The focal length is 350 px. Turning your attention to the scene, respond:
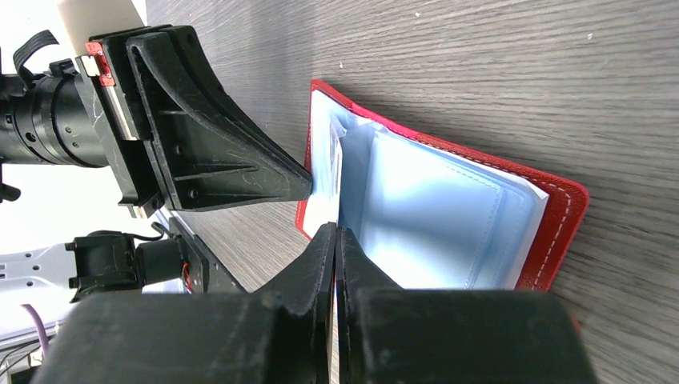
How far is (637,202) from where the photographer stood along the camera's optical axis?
0.10m

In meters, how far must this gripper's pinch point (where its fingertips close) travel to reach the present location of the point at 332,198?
0.04

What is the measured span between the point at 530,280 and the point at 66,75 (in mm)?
257

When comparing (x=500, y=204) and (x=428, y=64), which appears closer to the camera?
(x=500, y=204)

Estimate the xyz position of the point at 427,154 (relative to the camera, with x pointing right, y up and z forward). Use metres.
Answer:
(0.035, 0.016, 0.140)

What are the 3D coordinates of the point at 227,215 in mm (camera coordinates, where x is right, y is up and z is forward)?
(-124, -24, 379)

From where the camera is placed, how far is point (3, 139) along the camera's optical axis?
0.655 ft

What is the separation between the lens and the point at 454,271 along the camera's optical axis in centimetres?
13.8

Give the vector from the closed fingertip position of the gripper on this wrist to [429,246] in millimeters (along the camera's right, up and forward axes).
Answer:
(40, -6, -4)

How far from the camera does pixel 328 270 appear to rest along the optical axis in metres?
0.09

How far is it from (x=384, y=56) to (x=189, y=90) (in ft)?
0.34

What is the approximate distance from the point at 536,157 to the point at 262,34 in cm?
22.8

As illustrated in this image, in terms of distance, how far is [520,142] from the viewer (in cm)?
12.1

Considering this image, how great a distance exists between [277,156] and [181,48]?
0.08 meters

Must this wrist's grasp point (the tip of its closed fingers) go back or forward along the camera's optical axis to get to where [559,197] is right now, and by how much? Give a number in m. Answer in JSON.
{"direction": "back", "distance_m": 0.041}

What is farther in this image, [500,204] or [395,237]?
[395,237]

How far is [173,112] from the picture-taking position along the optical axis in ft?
0.60

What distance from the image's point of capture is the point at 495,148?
0.421 ft

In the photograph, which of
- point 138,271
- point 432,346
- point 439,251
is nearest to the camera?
point 432,346

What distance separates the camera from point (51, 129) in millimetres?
191

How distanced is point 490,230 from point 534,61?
5.9cm

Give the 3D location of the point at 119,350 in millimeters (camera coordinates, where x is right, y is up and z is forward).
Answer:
(-20, -14, 30)

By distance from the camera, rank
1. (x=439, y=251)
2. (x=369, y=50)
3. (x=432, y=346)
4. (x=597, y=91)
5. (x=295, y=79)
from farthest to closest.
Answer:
1. (x=295, y=79)
2. (x=369, y=50)
3. (x=439, y=251)
4. (x=597, y=91)
5. (x=432, y=346)

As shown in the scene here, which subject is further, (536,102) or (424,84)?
(424,84)

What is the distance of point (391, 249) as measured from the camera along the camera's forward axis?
16.4 centimetres

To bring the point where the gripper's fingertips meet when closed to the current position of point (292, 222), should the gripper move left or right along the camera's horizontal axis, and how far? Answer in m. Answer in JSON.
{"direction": "left", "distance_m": 0.034}

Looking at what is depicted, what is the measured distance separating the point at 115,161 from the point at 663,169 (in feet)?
0.76
